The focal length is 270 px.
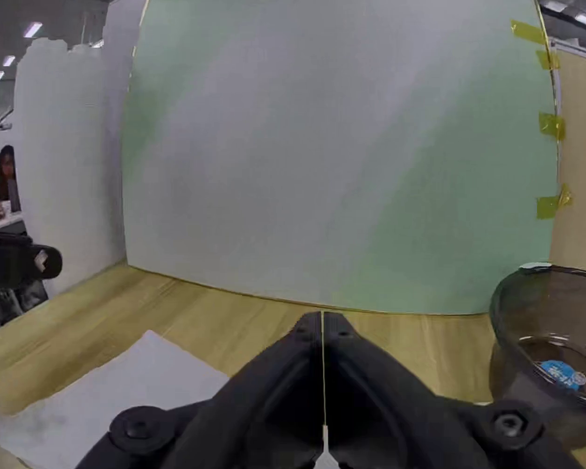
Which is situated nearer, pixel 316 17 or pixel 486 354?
pixel 486 354

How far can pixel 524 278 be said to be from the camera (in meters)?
0.36

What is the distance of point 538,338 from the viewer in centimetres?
36.3

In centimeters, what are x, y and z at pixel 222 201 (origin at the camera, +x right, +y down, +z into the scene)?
(-16.7, -7.5, 61.0)

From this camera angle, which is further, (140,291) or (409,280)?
(140,291)

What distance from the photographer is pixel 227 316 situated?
0.57 meters

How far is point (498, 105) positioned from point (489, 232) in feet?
0.90

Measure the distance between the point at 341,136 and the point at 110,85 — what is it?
73.5cm

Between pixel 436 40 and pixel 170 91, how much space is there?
0.67 meters

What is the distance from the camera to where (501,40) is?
34.7cm

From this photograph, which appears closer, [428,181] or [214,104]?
[428,181]

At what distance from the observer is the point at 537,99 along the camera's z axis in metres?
0.35

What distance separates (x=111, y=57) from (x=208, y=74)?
401mm

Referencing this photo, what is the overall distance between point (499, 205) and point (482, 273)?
0.499 ft

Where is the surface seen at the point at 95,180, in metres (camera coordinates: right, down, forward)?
(-0.607, -0.140, 0.663)

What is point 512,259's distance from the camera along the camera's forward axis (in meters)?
0.45

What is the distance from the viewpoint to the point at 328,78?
19.06 inches

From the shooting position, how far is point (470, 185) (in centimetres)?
44.7

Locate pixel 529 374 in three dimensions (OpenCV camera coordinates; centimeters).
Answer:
(24.6, 16.7, 18.5)

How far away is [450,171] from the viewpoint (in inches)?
17.90

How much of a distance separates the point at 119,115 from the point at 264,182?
22.43 inches
